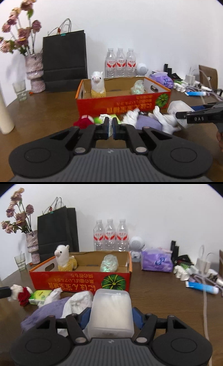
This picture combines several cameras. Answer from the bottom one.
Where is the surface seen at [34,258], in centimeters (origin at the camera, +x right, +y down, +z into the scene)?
(-53.5, -18.0, 55.4)

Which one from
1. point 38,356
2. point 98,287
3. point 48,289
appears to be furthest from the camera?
point 48,289

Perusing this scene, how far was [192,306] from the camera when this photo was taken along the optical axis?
0.711 feet

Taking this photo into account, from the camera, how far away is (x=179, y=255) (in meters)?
0.519

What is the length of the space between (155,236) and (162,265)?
228 mm

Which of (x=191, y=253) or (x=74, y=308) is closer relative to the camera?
(x=74, y=308)

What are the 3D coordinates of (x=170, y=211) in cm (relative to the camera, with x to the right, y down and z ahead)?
(33.0, -41.0, 40.2)

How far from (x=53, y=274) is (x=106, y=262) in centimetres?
17.8

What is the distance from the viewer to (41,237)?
47.3 cm

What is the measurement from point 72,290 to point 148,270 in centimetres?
30.5

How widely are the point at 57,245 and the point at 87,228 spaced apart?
0.658 feet

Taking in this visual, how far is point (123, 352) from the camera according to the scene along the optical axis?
0.046m

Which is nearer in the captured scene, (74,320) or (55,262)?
(74,320)

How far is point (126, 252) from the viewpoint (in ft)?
1.356

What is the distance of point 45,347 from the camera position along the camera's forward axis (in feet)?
0.136

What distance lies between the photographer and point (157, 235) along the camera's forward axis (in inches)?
19.38

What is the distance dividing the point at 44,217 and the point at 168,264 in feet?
2.295

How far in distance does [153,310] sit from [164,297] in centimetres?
6.6

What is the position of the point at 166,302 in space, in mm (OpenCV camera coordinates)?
(140, 46, 238)

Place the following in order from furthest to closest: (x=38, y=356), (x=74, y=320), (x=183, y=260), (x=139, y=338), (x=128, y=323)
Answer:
(x=183, y=260)
(x=128, y=323)
(x=74, y=320)
(x=139, y=338)
(x=38, y=356)

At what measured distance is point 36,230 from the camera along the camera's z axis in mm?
476

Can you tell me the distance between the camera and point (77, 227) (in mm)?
530

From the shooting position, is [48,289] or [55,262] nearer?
[48,289]
